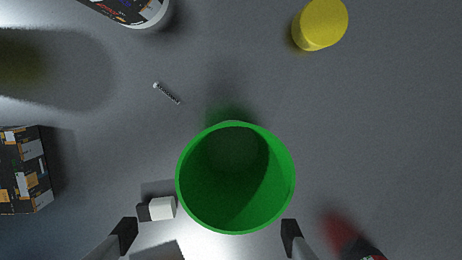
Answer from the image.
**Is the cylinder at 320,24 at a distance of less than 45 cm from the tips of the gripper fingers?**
Yes

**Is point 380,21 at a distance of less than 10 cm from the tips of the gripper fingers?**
No

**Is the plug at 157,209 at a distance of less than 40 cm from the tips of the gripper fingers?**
Yes

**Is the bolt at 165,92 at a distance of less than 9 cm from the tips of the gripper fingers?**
No

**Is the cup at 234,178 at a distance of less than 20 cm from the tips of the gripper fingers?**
Yes

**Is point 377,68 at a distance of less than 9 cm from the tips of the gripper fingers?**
No

